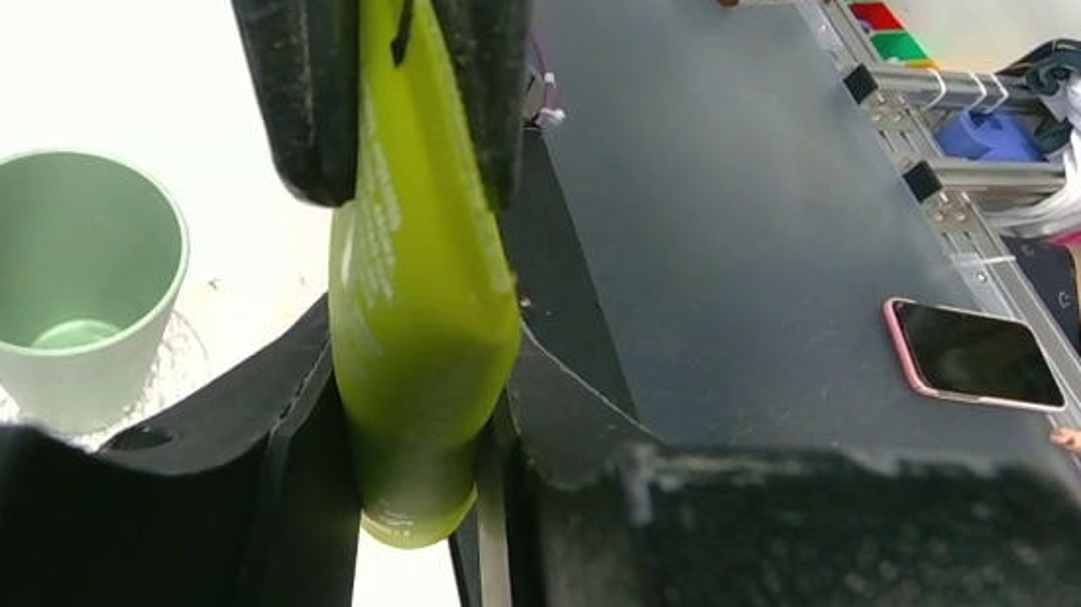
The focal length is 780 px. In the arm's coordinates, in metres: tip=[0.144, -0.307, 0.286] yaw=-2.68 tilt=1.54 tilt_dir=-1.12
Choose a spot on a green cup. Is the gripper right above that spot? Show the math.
Green cup: pixel (56, 252)
Where the gripper would land: (259, 579)
Error right in the picture ≈ -0.113 m
Error up in the picture ≈ 0.105 m
Picture right, in the arm's axes = (cos(yaw), sin(yaw)) = (cos(-2.68), sin(-2.68)) = (-0.895, -0.445)
Picture up, in the arm's axes = (-sin(yaw), cos(yaw)) = (0.445, -0.895)
Move = error right × picture right + error up × picture up = -0.113 × (-0.895, -0.445) + 0.105 × (0.445, -0.895) = (0.148, -0.044) m
Target = tip + move = (0.144, -0.307) + (0.148, -0.044) = (0.292, -0.351) m
Length of the move = √(0.148² + (-0.044)²) = 0.154 m
Lined up (within 0.02 m)? 0.154 ≥ 0.02, so no
